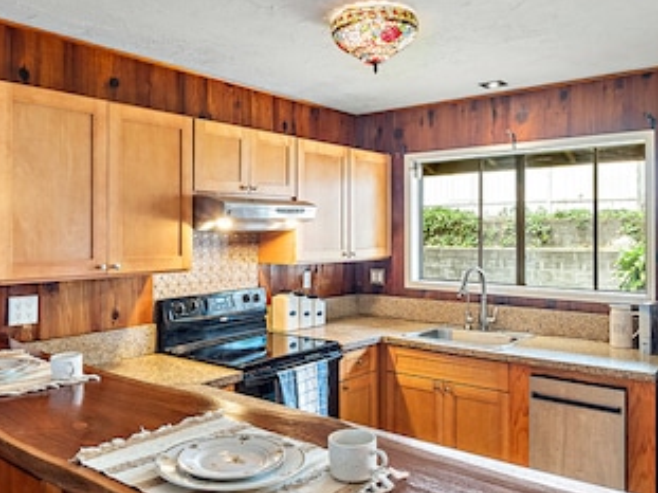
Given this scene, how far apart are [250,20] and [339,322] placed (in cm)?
227

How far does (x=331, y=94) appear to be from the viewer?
12.6 ft

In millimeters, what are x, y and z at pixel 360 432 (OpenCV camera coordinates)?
(68, 392, 1280)

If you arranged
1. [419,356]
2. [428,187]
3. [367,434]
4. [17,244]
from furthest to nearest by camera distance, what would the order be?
[428,187], [419,356], [17,244], [367,434]

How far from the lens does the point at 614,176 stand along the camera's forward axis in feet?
11.5

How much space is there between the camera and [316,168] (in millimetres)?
3778

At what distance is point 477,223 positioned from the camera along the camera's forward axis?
13.5 ft

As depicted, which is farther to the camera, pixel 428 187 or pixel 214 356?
pixel 428 187

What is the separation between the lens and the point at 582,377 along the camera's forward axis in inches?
114

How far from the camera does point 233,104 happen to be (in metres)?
3.62

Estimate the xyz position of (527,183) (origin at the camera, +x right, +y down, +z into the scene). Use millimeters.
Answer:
(1272, -406, 3863)

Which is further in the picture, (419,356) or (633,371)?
(419,356)

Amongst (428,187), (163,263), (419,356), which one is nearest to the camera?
(163,263)

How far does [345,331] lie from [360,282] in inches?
33.5

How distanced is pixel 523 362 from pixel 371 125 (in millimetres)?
2187

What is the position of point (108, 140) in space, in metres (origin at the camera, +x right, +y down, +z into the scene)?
(-0.95, -0.46, 2.65)

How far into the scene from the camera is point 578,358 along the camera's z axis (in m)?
2.99

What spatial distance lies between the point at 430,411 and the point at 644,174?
179 centimetres

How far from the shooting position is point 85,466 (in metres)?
1.26

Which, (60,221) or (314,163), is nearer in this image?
(60,221)

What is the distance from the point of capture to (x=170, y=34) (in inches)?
107

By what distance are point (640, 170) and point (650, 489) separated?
67.3 inches

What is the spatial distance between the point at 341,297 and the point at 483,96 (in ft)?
5.60
